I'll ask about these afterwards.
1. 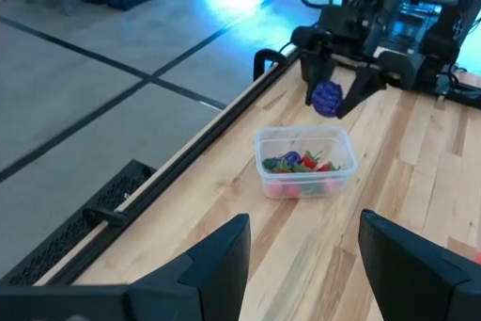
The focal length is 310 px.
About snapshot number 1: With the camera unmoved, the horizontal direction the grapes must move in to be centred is left.
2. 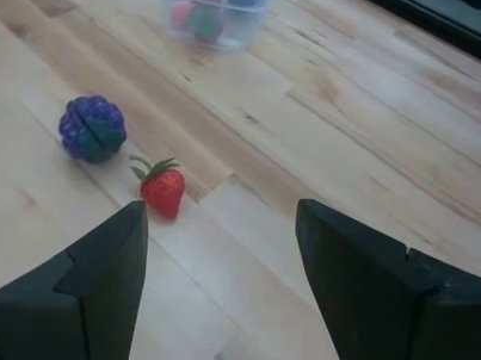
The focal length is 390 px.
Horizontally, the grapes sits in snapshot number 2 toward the left.
